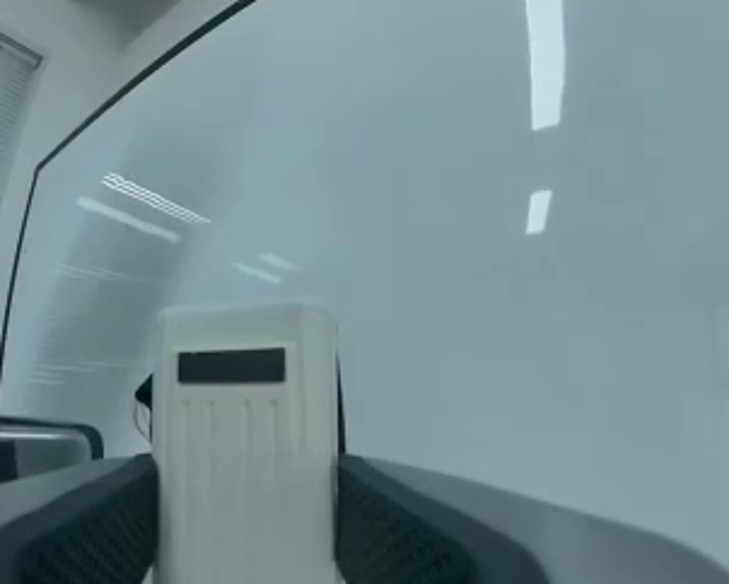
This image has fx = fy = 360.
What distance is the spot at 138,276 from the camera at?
33.2 centimeters
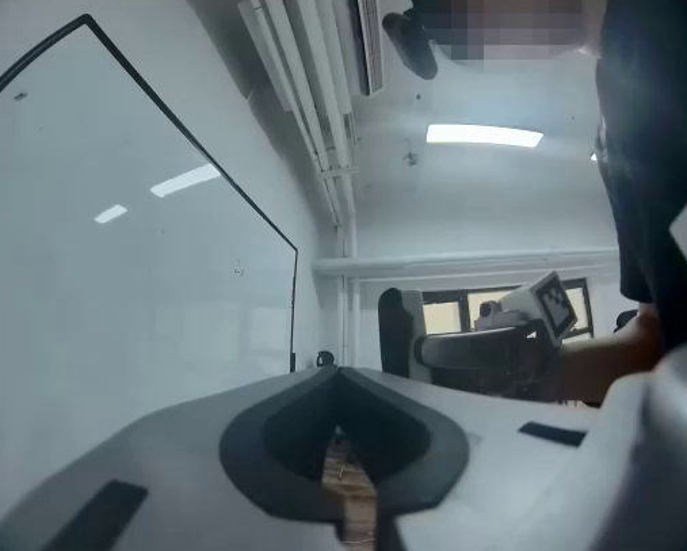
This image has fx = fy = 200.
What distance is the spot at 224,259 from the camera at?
57.4 centimeters
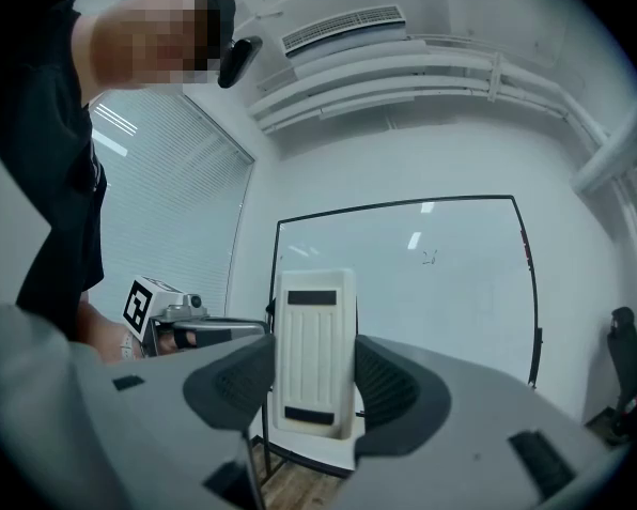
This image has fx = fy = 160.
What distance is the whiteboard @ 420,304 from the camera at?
54.8 centimeters
